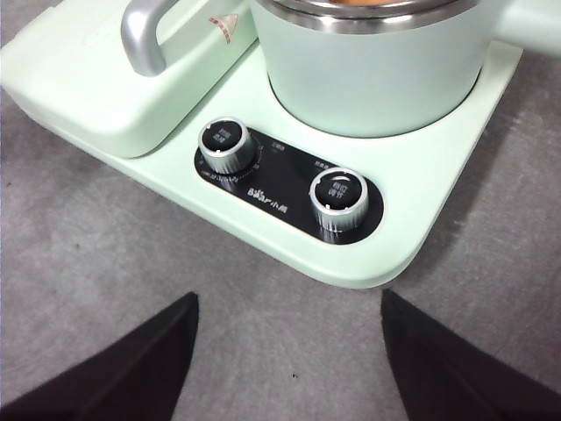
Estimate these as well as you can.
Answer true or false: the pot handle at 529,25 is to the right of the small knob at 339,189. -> True.
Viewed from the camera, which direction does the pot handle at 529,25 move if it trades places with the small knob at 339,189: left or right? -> Left.
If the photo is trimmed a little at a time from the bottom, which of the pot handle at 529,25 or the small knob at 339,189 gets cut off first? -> The small knob.
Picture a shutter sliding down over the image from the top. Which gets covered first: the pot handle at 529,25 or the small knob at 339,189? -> The pot handle.
